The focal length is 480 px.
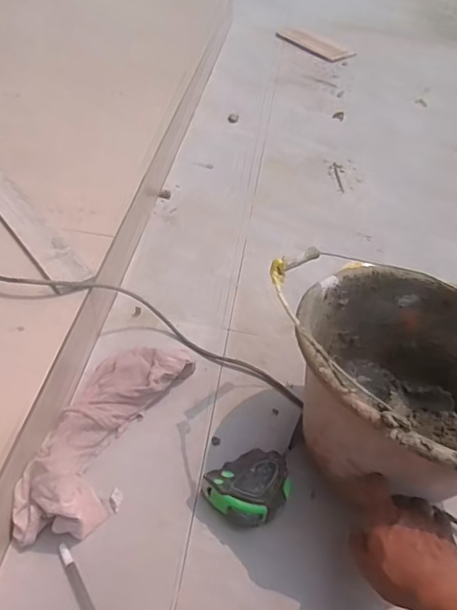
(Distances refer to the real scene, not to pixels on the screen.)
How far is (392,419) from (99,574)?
35.5cm

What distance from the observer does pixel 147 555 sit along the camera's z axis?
540mm

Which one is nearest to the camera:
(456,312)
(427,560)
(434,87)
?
(427,560)

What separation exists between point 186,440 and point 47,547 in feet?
0.646

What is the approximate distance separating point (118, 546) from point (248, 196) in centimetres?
69.3

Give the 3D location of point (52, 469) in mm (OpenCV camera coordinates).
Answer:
(-188, 176, 516)

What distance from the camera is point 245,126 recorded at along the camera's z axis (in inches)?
46.19

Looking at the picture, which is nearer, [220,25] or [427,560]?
[427,560]

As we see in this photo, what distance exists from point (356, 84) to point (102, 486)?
1.265 m

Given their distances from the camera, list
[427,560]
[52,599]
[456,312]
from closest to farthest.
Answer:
[427,560], [52,599], [456,312]

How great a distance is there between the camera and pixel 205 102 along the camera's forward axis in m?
1.218

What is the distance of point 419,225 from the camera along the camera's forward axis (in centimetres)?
98.0

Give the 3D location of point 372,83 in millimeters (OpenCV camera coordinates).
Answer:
(413, -633, 1389)

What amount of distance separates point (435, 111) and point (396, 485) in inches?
44.71

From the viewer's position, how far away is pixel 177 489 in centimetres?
58.8

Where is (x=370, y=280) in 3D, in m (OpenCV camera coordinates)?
(0.178, -0.031, 0.607)

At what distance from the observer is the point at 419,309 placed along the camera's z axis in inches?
24.64

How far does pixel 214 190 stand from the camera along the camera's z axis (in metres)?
1.001

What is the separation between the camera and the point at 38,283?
2.133ft

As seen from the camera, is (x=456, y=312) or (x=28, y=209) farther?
(x=28, y=209)

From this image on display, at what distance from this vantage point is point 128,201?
2.567ft

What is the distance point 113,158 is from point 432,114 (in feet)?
2.968
